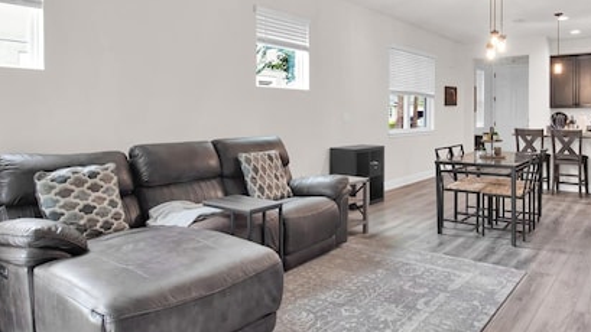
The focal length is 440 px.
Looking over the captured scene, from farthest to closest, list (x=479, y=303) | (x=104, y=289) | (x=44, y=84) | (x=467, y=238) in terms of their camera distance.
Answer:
(x=467, y=238), (x=44, y=84), (x=479, y=303), (x=104, y=289)

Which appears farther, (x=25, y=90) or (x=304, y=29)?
(x=304, y=29)

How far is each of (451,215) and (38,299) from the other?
4011 mm

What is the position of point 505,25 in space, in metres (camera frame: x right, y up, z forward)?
(3.48, 2.34, 6.92)

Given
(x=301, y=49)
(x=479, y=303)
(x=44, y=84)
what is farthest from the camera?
(x=301, y=49)

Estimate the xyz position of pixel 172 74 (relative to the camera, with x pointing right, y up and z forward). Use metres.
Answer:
(-1.06, 0.81, 3.91)

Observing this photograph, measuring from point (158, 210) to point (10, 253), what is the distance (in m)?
0.98

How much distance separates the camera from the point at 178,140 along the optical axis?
4.01 meters

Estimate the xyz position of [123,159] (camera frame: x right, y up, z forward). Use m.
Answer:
(-1.20, 0.06, 3.26)

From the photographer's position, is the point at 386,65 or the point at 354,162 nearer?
the point at 354,162

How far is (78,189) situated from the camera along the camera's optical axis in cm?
279

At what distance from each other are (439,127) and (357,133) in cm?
269

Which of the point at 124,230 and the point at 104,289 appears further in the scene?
the point at 124,230

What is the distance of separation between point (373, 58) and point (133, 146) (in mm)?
3840

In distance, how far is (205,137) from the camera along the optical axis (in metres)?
4.23

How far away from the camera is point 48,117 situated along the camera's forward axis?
3217mm

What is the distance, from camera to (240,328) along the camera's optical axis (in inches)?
85.9

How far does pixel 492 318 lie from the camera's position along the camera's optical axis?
2.48 m

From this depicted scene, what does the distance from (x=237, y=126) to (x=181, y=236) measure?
6.80 feet

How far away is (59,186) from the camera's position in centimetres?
274

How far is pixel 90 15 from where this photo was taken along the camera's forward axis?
3358 millimetres

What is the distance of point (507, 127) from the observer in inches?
402

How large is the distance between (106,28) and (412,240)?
10.1 feet
